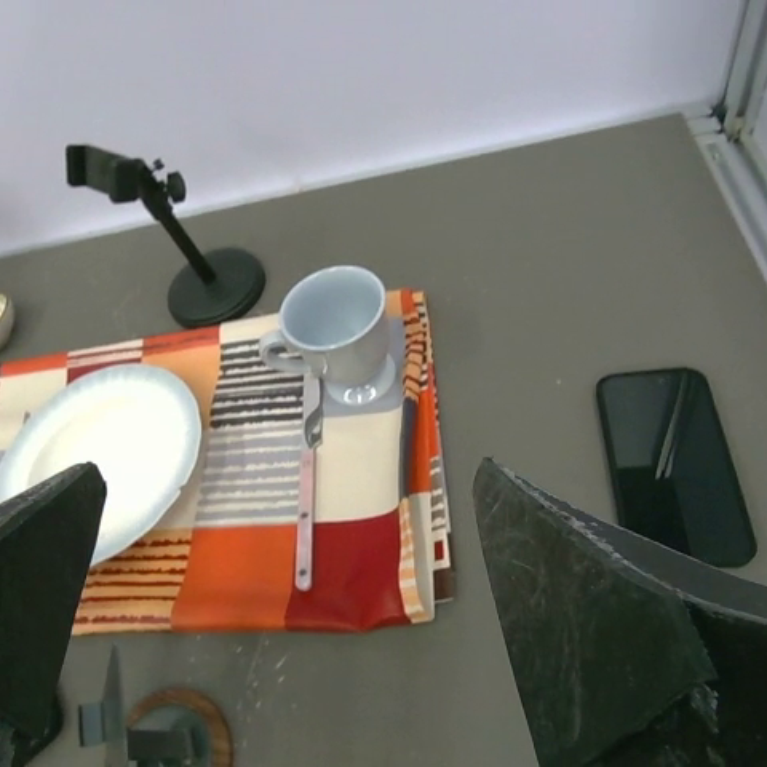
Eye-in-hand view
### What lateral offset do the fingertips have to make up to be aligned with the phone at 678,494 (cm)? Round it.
Should be 26 cm right.

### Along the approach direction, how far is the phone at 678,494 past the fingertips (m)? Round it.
0.13 m along the approach axis.

